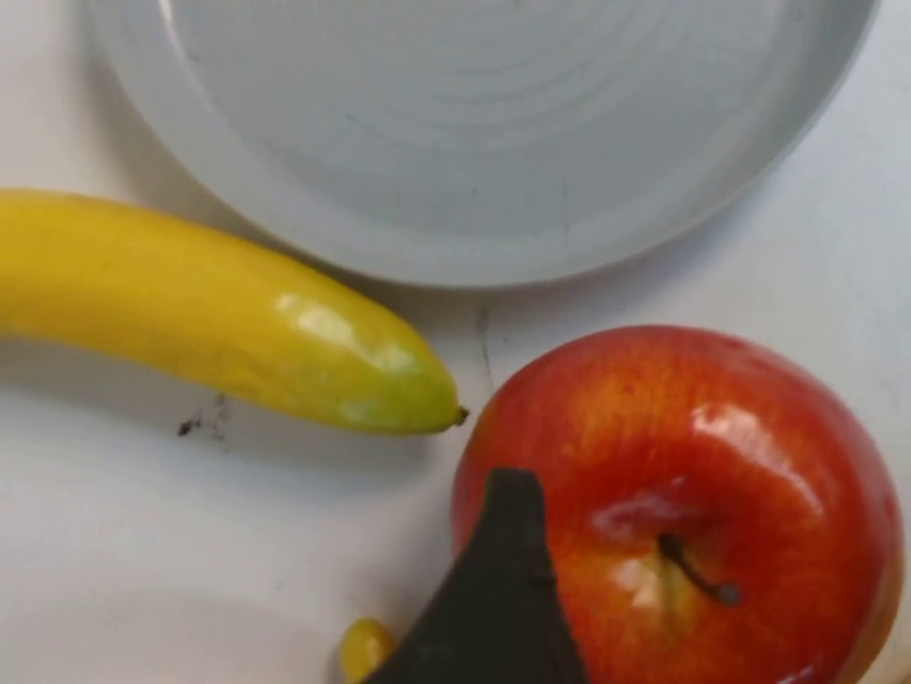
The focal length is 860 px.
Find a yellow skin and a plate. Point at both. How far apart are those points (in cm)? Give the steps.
Yellow skin: pixel (116, 278), depth ≈ 19.1 cm
Plate: pixel (434, 143), depth ≈ 21.7 cm
Offset across the image ≈ 7.9 cm
Depth offset = 21.7 − 19.1 = 2.6 cm
Distance = √(offset across the image² + depth offset²) = √(7.9² + 2.6²) = 8.3 cm
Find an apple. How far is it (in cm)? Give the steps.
Location: (726, 537)
Edge pixels: (451, 504), (898, 504)
Size in the image = 898 − 451 = 447 px
Actual size ≈ 7.9 cm
Depth = focal length × actual size ÷ size in the image = 860 × 7.9 ÷ 447 = 15.2 cm
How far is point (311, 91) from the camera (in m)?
0.223
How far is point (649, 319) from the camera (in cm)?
21.0
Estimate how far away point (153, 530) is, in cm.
22.9
